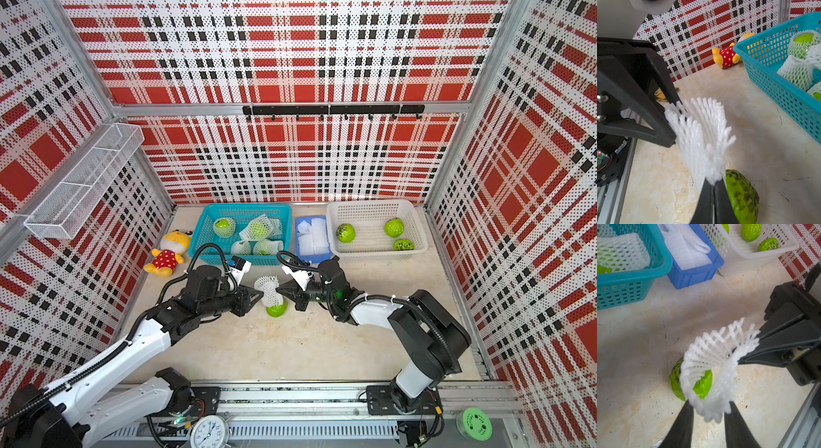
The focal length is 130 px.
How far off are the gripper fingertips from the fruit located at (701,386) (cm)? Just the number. 9.3
